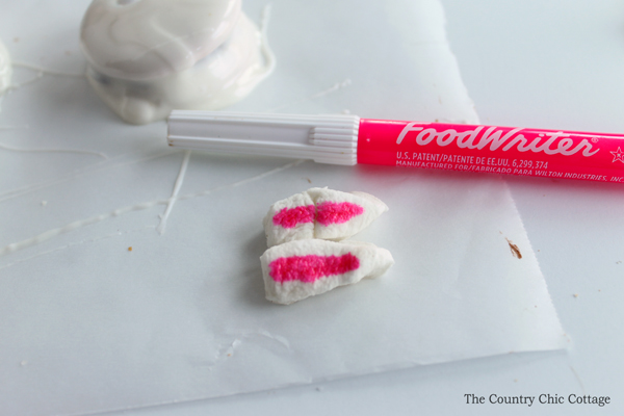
The maximum extent of the sliced marshmallow at pixel column 318, row 267 is roughly 1 inch.
The photo places the sliced marshmallow at pixel column 318, row 267 at a depth of 5 inches.
